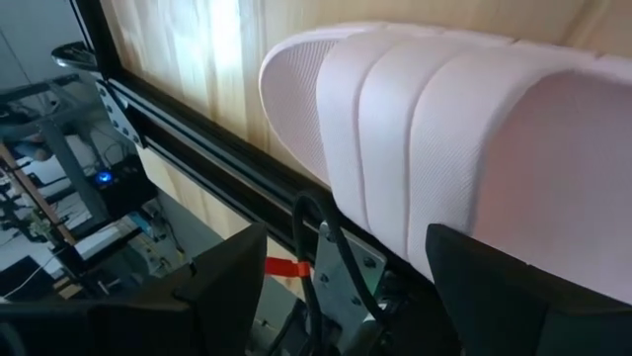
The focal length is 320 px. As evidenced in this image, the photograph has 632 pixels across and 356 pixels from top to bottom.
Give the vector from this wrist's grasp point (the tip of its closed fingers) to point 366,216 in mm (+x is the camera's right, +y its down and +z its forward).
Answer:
(12, -3, 37)

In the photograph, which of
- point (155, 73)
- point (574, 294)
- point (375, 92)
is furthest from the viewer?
point (155, 73)

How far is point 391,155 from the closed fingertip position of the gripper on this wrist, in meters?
0.03

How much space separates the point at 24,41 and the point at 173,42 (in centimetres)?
389.7

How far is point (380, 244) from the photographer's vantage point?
0.646ft

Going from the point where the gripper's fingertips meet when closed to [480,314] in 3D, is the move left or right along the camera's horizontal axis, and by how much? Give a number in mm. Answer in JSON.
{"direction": "right", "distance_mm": 29}

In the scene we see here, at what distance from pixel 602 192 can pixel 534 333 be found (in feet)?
0.34

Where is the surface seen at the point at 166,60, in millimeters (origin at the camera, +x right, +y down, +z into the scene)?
(-131, -103, 273)

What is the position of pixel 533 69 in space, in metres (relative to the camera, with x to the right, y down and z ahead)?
(0.058, -0.030, 0.085)

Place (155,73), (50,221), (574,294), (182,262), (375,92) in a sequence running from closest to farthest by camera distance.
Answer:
(574,294)
(375,92)
(155,73)
(50,221)
(182,262)

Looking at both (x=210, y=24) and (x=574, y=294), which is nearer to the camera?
(x=574, y=294)

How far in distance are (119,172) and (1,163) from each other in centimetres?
77.7

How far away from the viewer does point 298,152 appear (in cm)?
18.9

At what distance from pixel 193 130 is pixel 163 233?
4.16 meters

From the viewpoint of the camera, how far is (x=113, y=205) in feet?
9.69

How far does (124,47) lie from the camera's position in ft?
1.01

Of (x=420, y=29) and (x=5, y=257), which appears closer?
(x=420, y=29)

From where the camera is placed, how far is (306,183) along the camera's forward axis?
0.24 metres

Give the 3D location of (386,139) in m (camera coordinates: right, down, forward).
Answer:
(0.024, -0.014, 0.112)

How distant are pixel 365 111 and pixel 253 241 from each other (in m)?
0.06

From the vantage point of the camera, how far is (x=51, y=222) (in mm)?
2804

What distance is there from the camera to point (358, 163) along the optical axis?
13.1 centimetres

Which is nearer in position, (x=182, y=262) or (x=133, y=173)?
(x=133, y=173)

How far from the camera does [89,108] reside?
8.706ft

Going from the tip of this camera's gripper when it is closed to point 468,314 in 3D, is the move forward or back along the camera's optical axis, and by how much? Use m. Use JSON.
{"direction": "back", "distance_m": 0.028}

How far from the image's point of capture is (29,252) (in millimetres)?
3012

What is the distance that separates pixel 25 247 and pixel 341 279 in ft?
13.03
